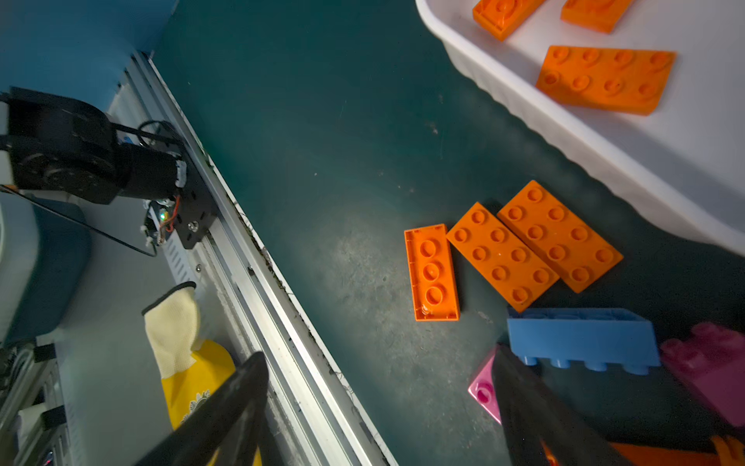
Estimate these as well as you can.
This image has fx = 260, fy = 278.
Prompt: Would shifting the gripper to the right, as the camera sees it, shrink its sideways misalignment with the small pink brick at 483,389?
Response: yes

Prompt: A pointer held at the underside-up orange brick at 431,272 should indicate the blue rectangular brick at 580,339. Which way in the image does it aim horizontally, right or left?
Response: right

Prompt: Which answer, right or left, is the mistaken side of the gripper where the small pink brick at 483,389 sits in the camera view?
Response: left

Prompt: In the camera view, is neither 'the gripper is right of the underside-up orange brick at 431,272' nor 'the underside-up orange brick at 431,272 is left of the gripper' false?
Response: no

